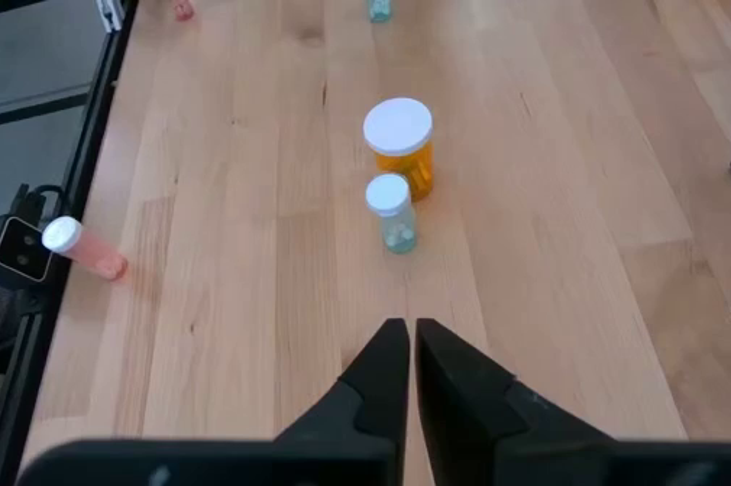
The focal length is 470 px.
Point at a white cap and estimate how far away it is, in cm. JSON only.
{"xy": [398, 120], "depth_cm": 30.6}
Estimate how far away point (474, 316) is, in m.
0.303
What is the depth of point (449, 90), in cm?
39.7
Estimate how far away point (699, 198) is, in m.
0.306
